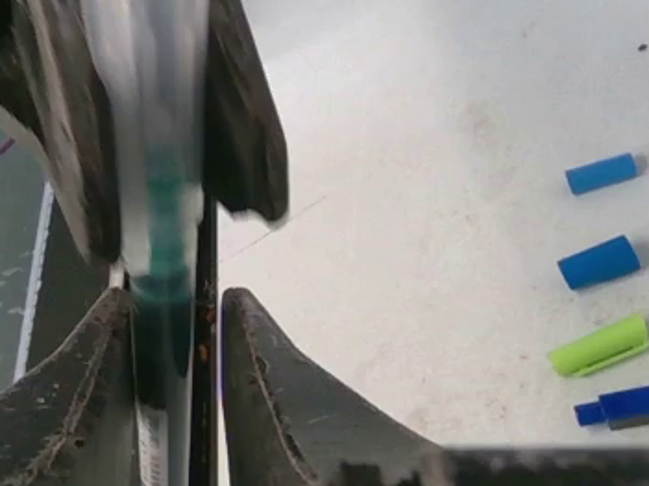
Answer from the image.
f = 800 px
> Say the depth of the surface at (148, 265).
10.0 cm.
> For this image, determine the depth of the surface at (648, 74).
43.6 cm.
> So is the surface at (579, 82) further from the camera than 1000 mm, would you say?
No.
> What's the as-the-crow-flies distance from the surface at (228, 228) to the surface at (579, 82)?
21.4 cm.
